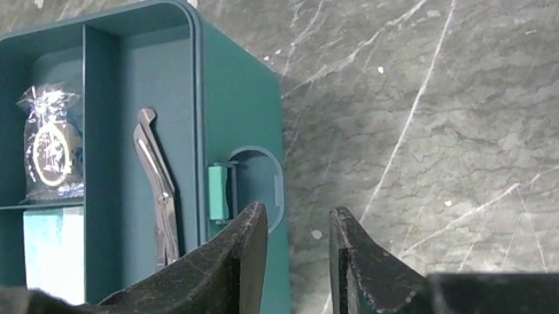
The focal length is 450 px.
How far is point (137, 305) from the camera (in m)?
0.070
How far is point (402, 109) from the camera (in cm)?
32.6
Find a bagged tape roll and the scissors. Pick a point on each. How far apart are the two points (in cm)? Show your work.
Bagged tape roll: at (57, 140), depth ≈ 26.3 cm
Scissors: at (147, 146), depth ≈ 26.3 cm
Difference across the image ≈ 5.3 cm
Depth difference = 26.3 - 26.3 = 0.0 cm
Distance = √(difference across the image² + depth difference²) = √(5.3² + 0.0²) = 5.3 cm
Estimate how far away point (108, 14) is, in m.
0.250
